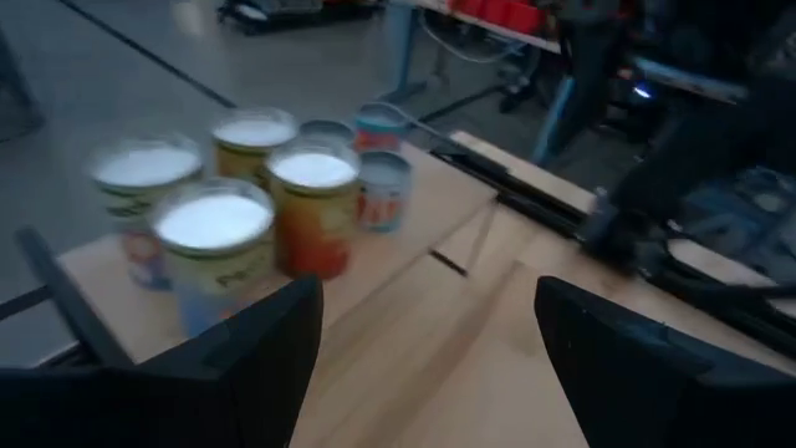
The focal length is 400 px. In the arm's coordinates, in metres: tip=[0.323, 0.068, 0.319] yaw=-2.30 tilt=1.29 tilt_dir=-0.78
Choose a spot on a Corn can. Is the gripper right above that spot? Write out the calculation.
Corn can: pixel (258, 130)
Spot straight below the gripper: below the image
Gap right in the image ~ -0.115 m
Gap up in the image ~ 0.231 m
Image right, in the arm's axes = (cos(yaw), sin(yaw)) = (cos(-2.30), sin(-2.30)) = (-0.666, -0.746)
Image up, in the arm's axes = (-sin(yaw), cos(yaw)) = (0.746, -0.666)
Move = gap right * image right + gap up * image up = -0.115 * (-0.666, -0.746) + 0.231 * (0.746, -0.666) = (0.249, -0.068) m
Target = tip + move = (0.323, 0.068) + (0.249, -0.068) = (0.572, 0.000) m
Length of the move = sqrt(0.249**2 + (-0.068)**2) = 0.258 m
Lined up (within 0.02 m)? 0.258 >= 0.02, so no
